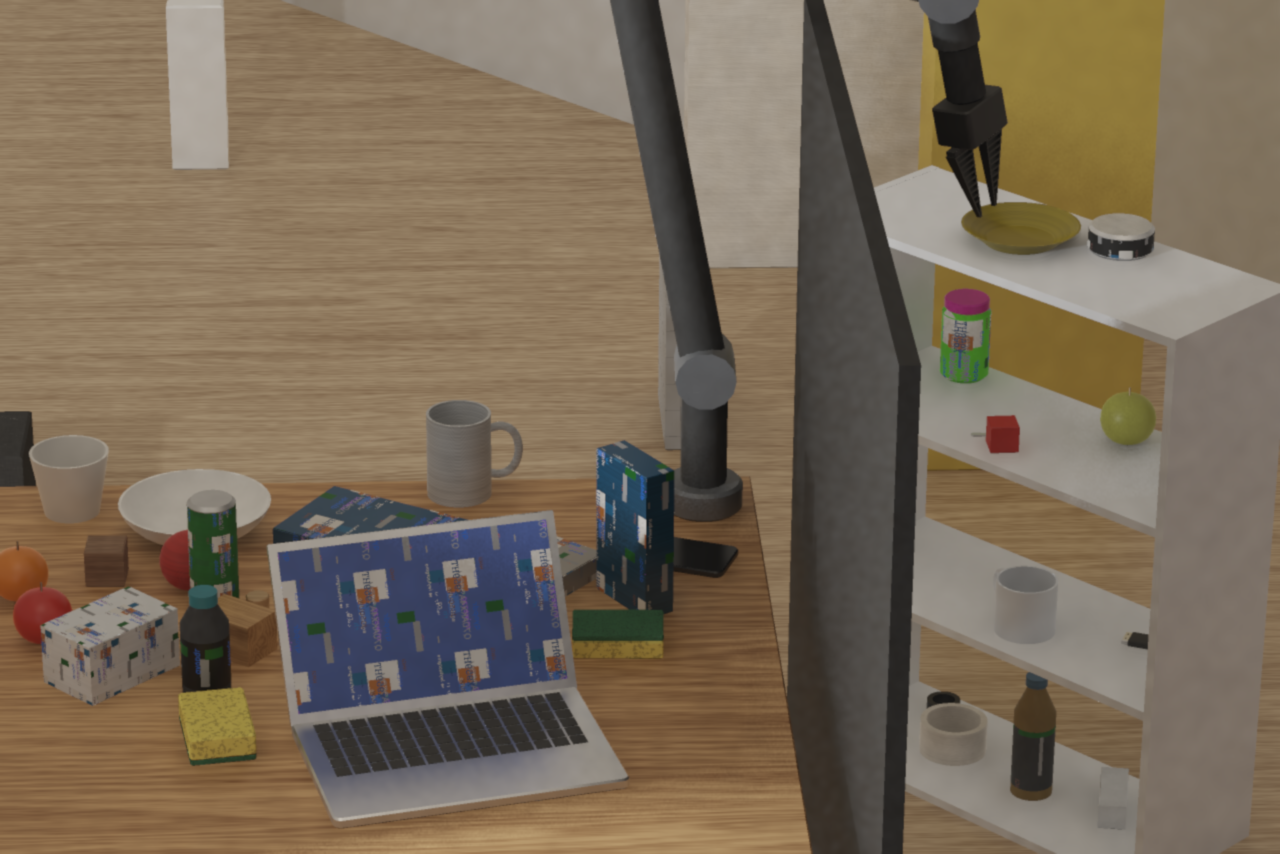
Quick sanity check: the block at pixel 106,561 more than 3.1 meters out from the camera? yes
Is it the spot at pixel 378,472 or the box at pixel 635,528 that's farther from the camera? spot at pixel 378,472
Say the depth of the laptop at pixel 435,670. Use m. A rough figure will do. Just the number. 4.4
